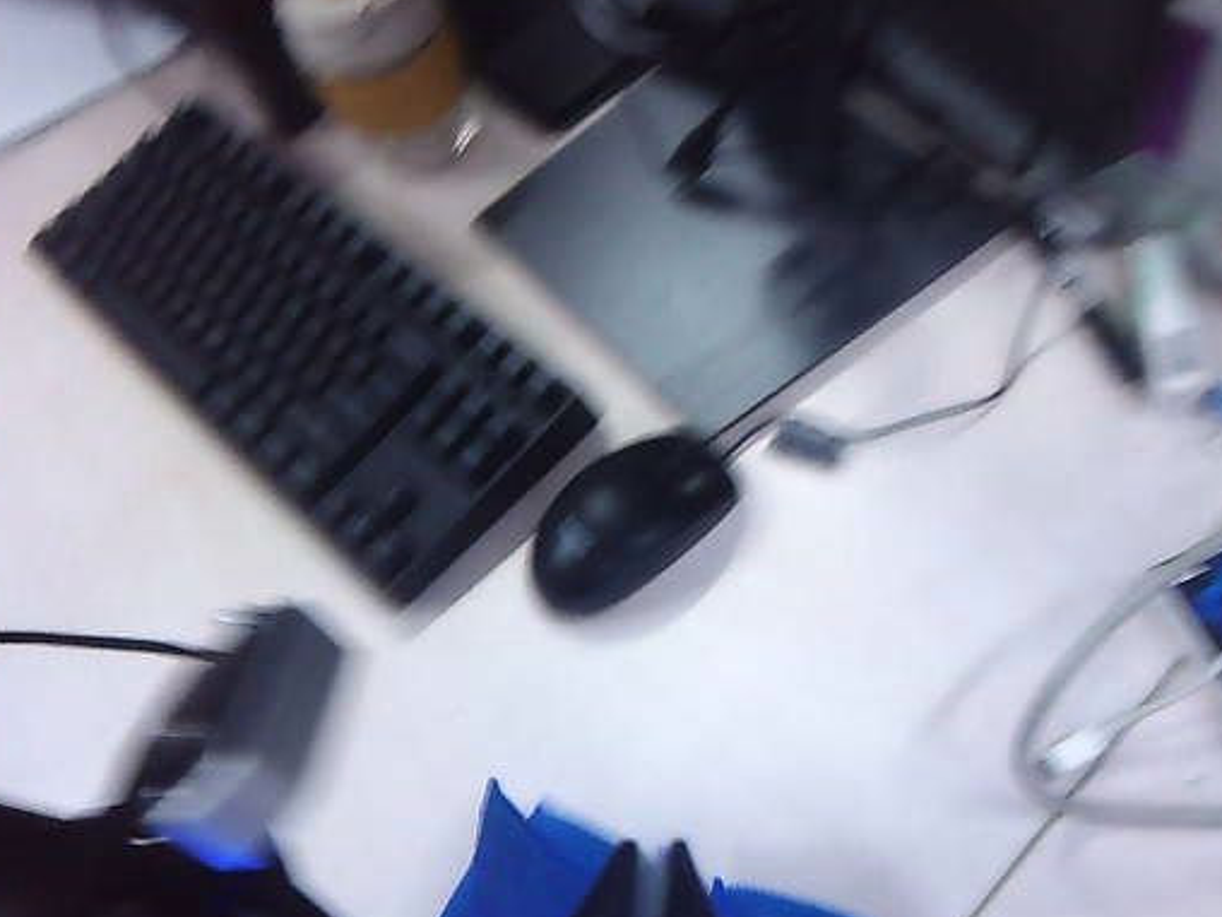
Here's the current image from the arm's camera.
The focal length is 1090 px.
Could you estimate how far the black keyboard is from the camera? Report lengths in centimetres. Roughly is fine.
approx. 55 centimeters

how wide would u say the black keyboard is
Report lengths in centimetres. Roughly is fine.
approx. 13 centimeters

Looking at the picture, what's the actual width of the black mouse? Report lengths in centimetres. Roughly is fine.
approx. 6 centimeters

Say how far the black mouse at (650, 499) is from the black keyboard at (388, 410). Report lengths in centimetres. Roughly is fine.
approx. 15 centimeters

